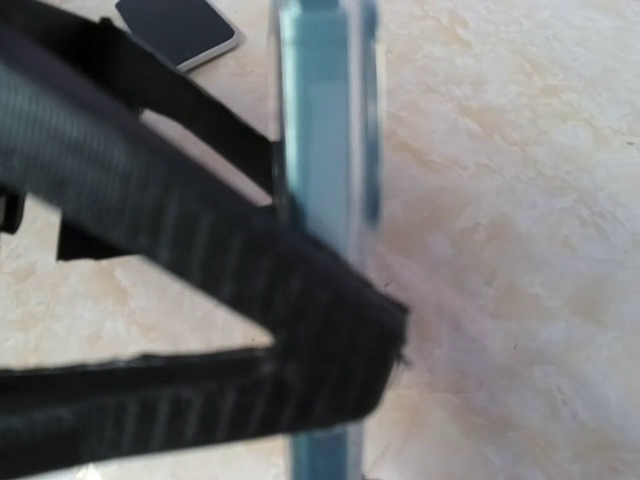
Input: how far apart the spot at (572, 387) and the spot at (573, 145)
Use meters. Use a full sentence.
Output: Measured in 3D, the distance from the spot at (572, 387) to the spot at (573, 145) is 0.155 m.
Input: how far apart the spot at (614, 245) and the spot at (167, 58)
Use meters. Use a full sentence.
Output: Measured in 3D, the distance from the spot at (614, 245) to the spot at (167, 58) is 0.339 m.
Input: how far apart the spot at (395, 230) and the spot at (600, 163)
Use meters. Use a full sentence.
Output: Measured in 3D, the distance from the spot at (395, 230) to the spot at (600, 163) is 0.140 m.
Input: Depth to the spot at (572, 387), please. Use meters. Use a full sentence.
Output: The distance between the camera and the spot at (572, 387) comes out to 0.230 m.
